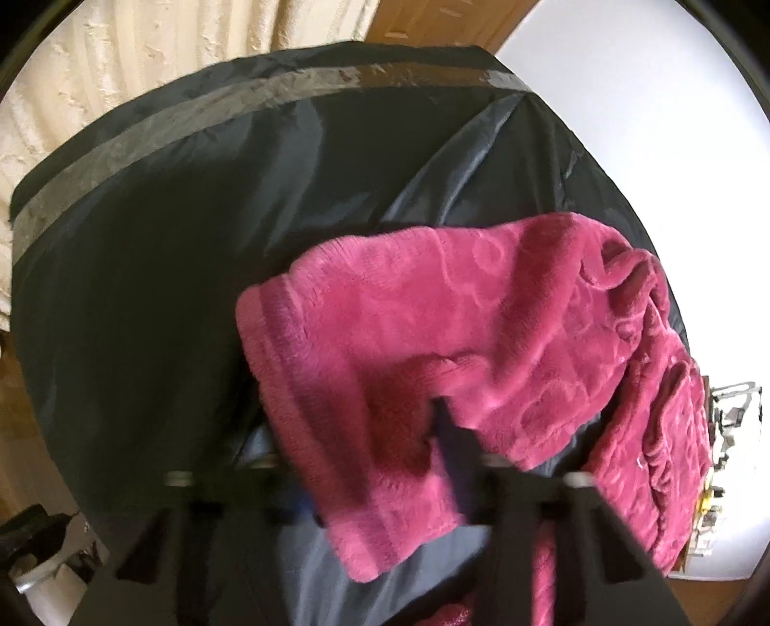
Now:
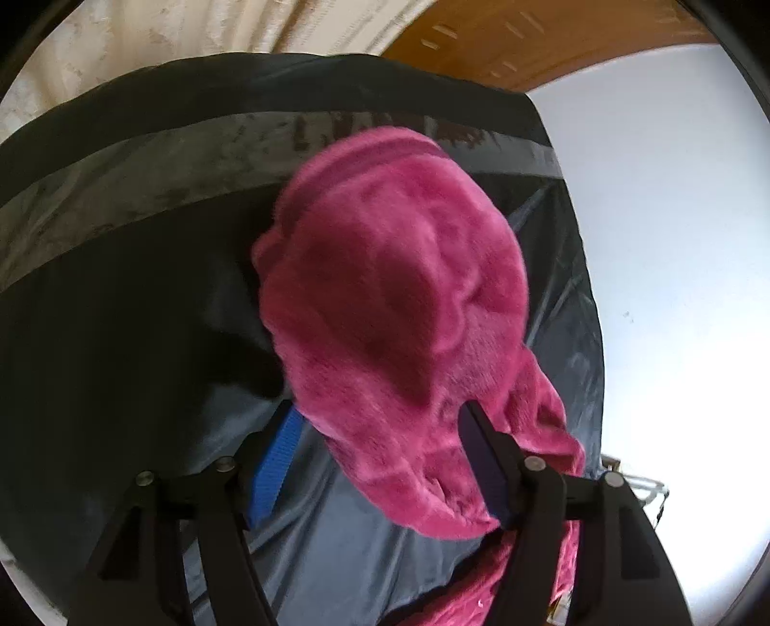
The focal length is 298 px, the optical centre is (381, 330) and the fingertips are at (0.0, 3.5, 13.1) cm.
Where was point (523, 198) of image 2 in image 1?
[489, 101]
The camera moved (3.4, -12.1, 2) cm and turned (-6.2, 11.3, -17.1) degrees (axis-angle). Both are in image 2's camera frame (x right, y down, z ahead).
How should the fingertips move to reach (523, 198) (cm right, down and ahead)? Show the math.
Match in image 1: (489, 101)
Lens distortion: too large to triangulate
Depth ~ 24.1 cm
Right of the camera ~ 13.6 cm
Down from the camera ~ -12.6 cm
From the fingertips = (right, down, depth) - fingertips = (13.6, -12.6, 24.1) - (0.0, 3.5, 13.1) = (13.6, -16.1, 11.0) cm
Would closing now pinch that exact spot? no
